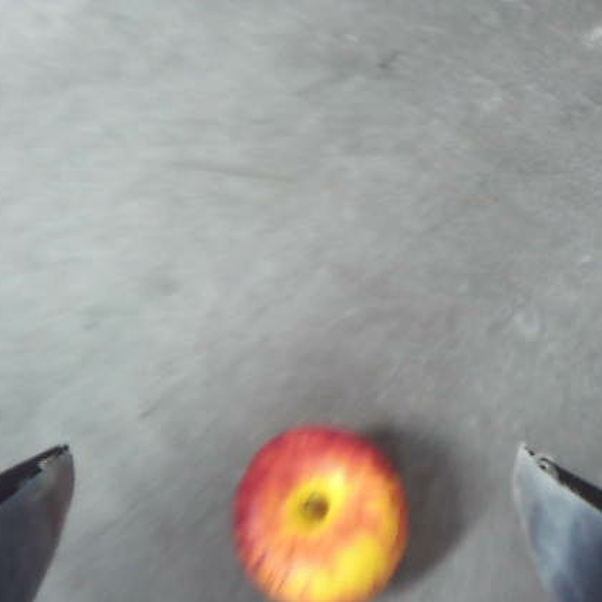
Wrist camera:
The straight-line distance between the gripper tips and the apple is four inches.
